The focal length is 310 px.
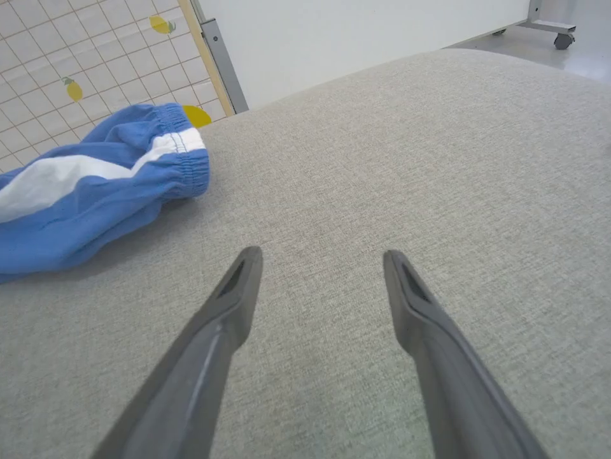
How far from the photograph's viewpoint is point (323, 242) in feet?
0.548

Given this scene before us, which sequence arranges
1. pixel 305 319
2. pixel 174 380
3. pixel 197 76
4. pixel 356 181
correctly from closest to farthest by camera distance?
pixel 174 380 → pixel 305 319 → pixel 356 181 → pixel 197 76

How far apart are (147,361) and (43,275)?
119 mm

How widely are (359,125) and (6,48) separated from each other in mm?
780

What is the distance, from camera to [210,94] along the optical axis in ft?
2.548

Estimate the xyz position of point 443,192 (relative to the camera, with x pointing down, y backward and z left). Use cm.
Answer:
(-2.0, -17.4, -7.7)

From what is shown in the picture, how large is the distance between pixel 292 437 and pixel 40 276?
195 mm

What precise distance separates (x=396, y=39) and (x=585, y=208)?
1.099 meters

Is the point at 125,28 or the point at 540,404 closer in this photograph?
the point at 540,404

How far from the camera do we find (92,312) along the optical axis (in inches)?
6.64

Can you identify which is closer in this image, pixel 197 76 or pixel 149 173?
pixel 149 173

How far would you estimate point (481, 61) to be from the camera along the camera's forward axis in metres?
0.301

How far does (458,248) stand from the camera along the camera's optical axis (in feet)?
0.479

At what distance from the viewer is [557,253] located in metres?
0.133

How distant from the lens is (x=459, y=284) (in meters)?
0.134

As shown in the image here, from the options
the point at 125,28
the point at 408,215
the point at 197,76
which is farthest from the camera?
the point at 197,76

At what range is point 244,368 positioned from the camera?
130mm

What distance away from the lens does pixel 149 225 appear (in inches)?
8.39

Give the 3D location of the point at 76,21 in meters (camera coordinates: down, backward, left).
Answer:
(-0.415, -0.614, 0.459)

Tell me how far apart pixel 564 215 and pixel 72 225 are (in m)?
0.259

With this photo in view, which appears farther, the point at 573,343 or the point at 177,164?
the point at 177,164

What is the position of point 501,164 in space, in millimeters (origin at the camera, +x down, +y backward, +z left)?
(-38, -181, -115)

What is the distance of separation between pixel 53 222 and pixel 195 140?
0.099m
